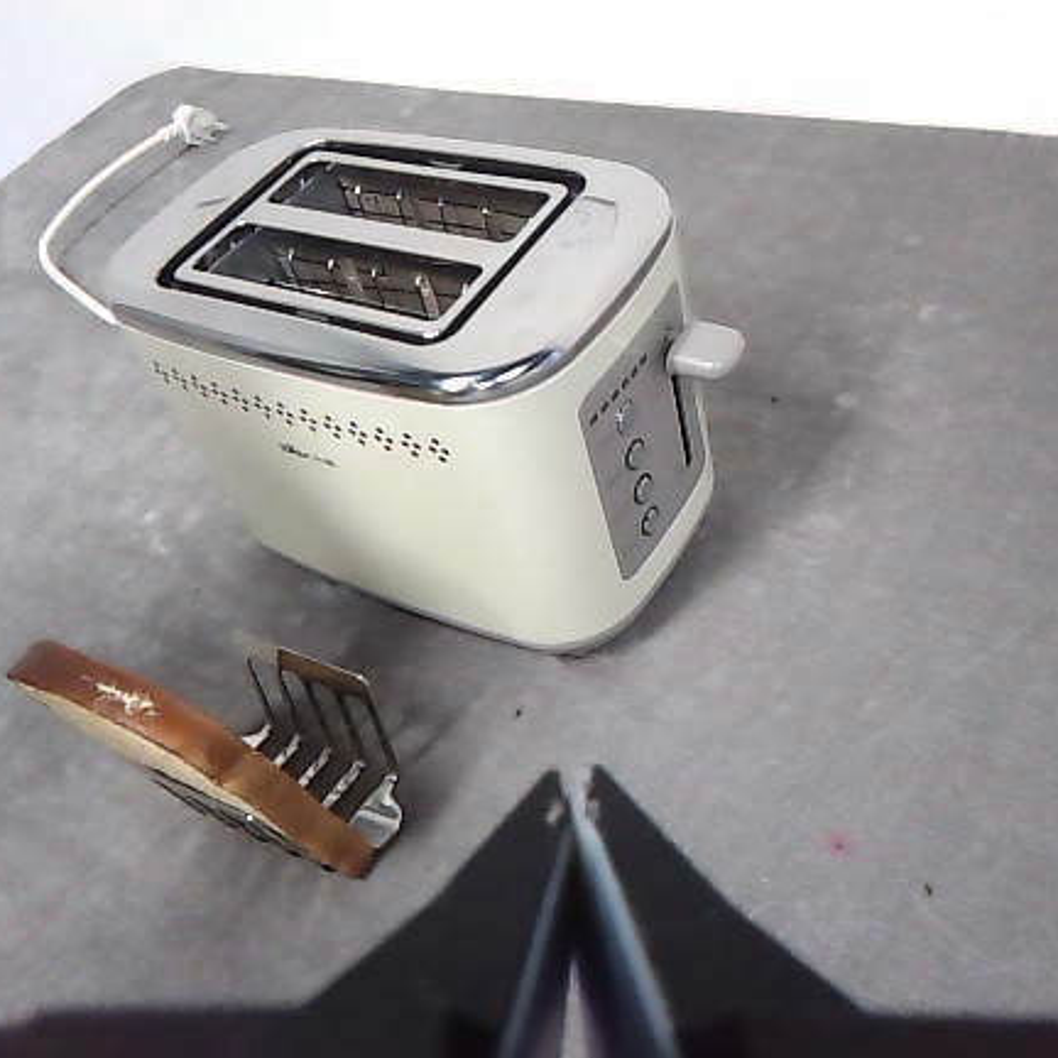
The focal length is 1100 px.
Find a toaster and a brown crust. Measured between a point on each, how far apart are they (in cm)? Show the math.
Toaster: at (434, 356), depth: about 40.2 cm
Brown crust: at (118, 696), depth: about 36.4 cm
Gap in the image plane: about 15.6 cm
Depth gap = 40.2 - 36.4 = 3.8 cm
Distance = sqrt(gap in the image plane^2 + depth gap^2) = sqrt(15.6^2 + 3.8^2) = 16.1 cm
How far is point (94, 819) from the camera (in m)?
0.52
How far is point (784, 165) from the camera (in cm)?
75.9
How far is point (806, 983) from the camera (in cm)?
8.2
